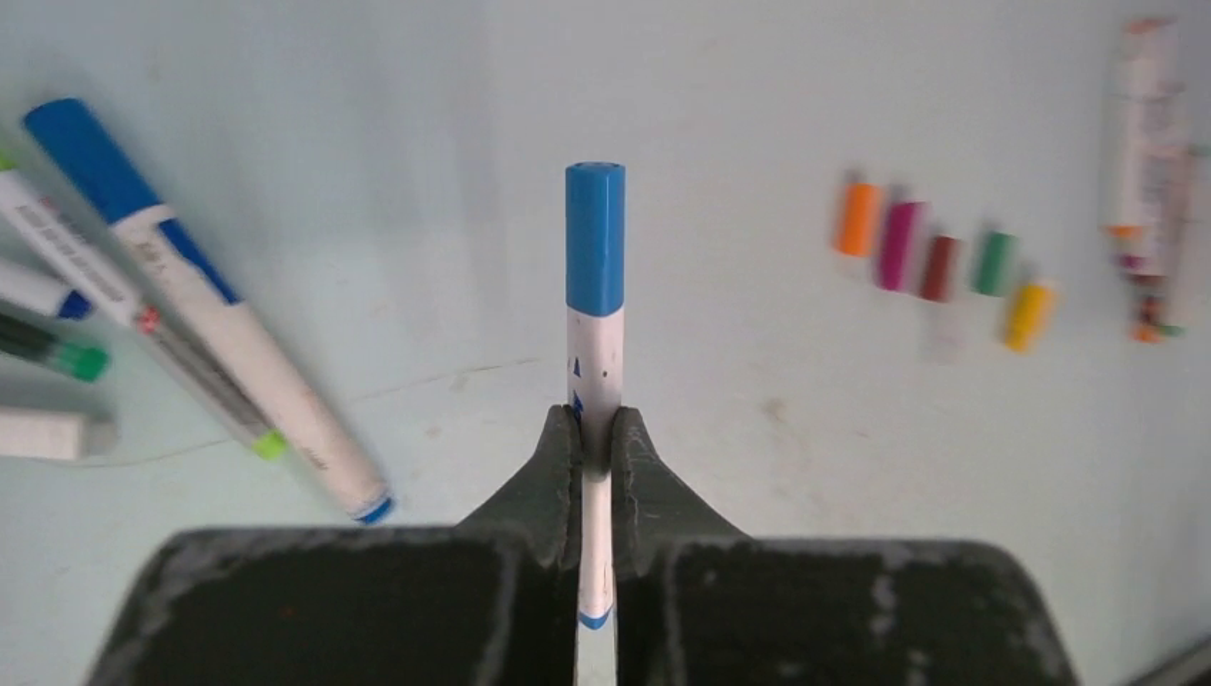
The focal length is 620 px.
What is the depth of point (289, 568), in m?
0.033
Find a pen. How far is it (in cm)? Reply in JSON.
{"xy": [73, 139], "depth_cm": 15.6}
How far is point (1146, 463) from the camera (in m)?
0.397
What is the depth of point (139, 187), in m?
0.164
